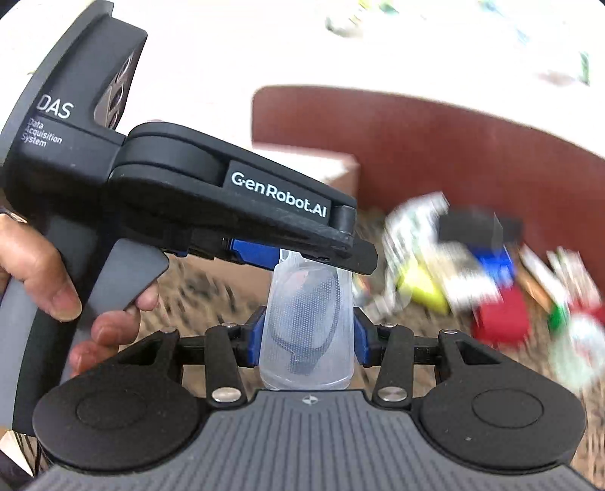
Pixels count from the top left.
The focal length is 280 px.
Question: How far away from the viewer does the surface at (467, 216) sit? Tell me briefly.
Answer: About 308 mm.

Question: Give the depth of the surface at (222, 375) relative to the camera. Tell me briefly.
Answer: Approximately 64 mm.

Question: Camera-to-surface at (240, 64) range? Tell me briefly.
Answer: Roughly 490 mm.

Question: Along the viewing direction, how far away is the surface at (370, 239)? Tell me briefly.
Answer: 411 mm from the camera.

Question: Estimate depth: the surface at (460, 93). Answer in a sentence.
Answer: The surface at (460, 93) sits about 349 mm away.

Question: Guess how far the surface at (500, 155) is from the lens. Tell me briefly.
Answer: Approximately 340 mm.

